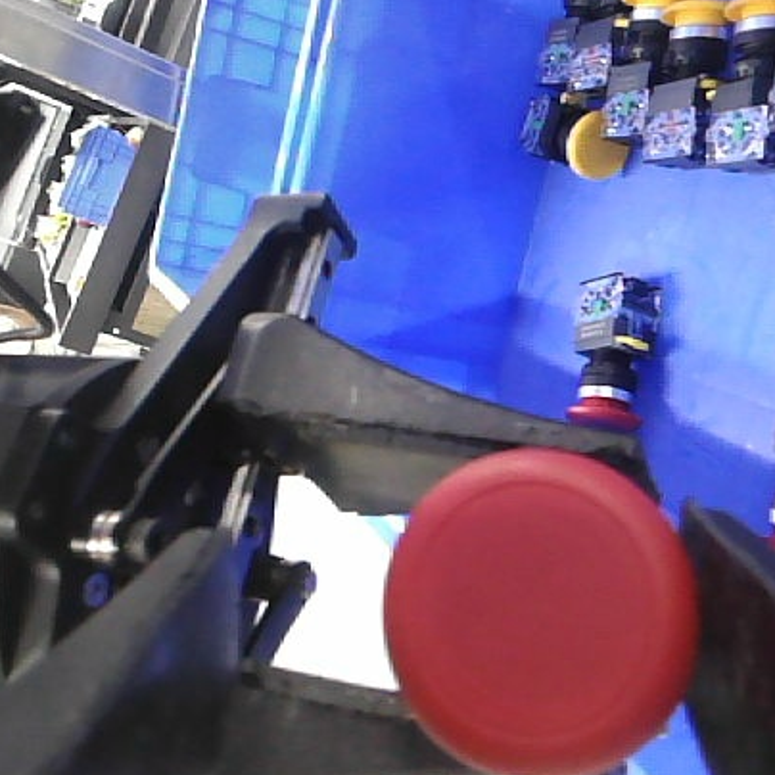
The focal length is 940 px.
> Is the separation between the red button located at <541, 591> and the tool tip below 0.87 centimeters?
no
